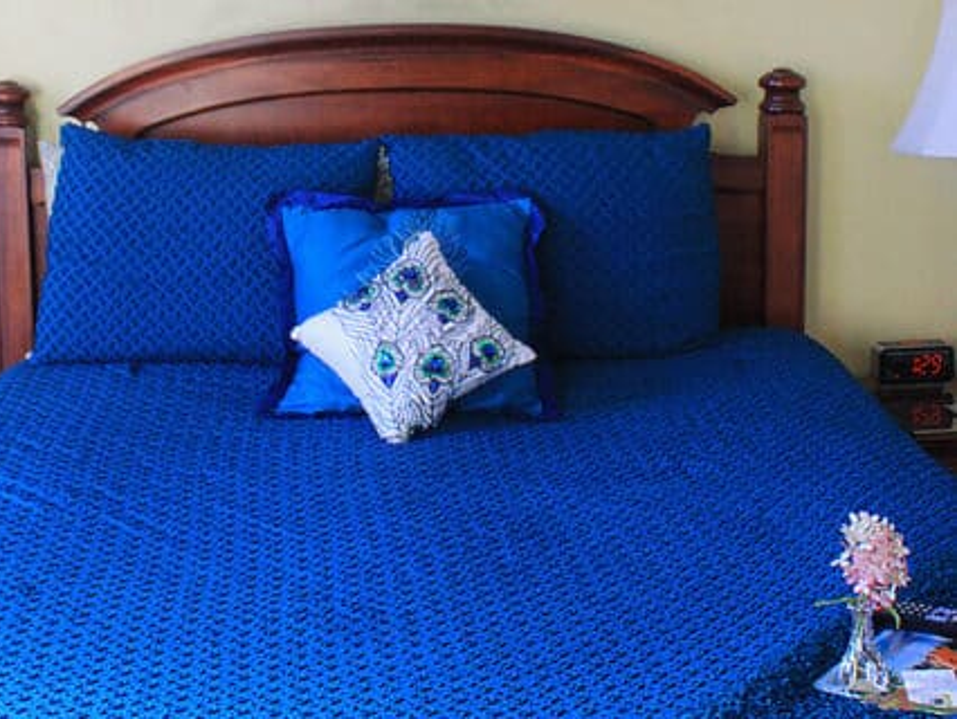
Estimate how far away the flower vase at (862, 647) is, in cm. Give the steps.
Opposite edges: (848, 598), (879, 696)
True size: about 11.2 cm
Size in pixels = sqrt((879 - 848)^2 + (696 - 598)^2) = 103 px
Focal length: about 1680 px
Depth = focal length * true size / size in pixels = 1680 * 11.2 / 103 = 182.7 cm
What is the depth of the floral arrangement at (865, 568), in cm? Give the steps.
Opposite edges: (870, 512), (870, 609)
True size: about 10.7 cm
Size in pixels = 609 - 512 = 97 px
Depth = focal length * true size / size in pixels = 1680 * 10.7 / 97 = 185.3 cm
